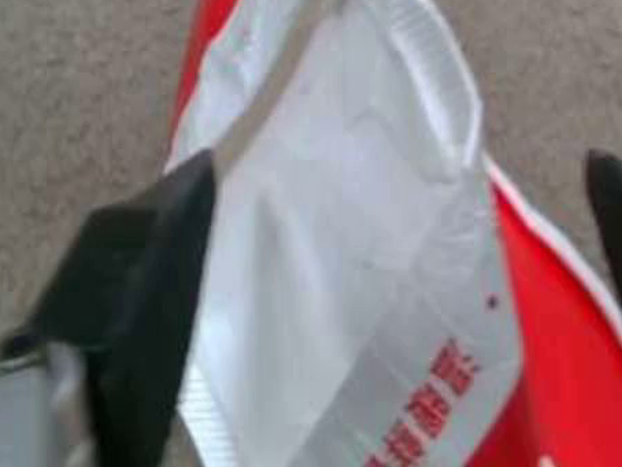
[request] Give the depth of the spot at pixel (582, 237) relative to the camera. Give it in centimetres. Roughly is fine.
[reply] Close to 20 centimetres.
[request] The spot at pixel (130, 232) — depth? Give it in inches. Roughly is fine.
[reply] Roughly 4 inches from the viewpoint.
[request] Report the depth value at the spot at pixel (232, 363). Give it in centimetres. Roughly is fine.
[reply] Somewhere near 16 centimetres.
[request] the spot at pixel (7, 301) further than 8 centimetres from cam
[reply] yes
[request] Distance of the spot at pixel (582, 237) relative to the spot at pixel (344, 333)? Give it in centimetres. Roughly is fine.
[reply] Somewhere around 10 centimetres.
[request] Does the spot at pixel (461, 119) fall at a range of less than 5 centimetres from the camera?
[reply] no
